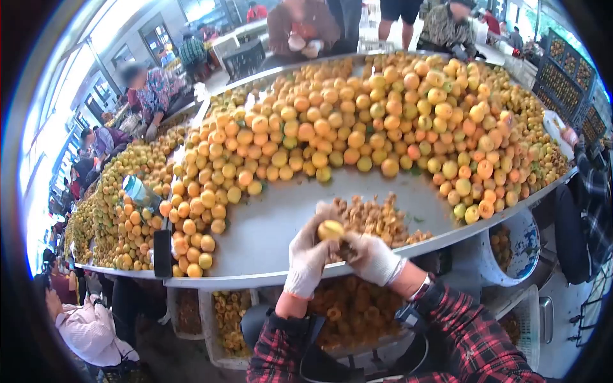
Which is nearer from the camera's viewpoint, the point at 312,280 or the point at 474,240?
the point at 312,280

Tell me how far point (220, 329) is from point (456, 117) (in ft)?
4.269

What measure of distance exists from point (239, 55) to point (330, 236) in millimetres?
1976

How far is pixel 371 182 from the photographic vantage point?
567mm

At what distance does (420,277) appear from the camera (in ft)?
0.949

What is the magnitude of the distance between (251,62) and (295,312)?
1.968 meters

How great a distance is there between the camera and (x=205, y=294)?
75.2 centimetres

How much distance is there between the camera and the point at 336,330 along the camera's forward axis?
1.653ft

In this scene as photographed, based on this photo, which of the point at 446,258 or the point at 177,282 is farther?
the point at 446,258

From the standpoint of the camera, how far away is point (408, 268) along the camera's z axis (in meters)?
0.304

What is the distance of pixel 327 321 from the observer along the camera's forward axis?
0.520m

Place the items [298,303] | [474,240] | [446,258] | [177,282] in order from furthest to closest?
[446,258] > [474,240] > [177,282] > [298,303]

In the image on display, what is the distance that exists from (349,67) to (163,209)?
107.4 centimetres

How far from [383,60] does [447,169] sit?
78.3cm

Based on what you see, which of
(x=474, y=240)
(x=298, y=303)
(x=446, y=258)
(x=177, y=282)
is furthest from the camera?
(x=446, y=258)

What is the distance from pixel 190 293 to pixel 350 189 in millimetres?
961

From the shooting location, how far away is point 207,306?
2.395 feet

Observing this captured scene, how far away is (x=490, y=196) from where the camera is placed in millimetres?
387

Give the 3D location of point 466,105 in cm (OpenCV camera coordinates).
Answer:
(44.4, -28.1, 44.8)

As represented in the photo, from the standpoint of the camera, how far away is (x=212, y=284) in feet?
1.376

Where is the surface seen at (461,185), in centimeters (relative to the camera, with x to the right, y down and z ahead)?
(37.8, -3.0, 44.7)

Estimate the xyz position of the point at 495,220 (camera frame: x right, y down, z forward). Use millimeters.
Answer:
(457, 67, 372)

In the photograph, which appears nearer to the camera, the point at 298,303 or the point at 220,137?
the point at 298,303
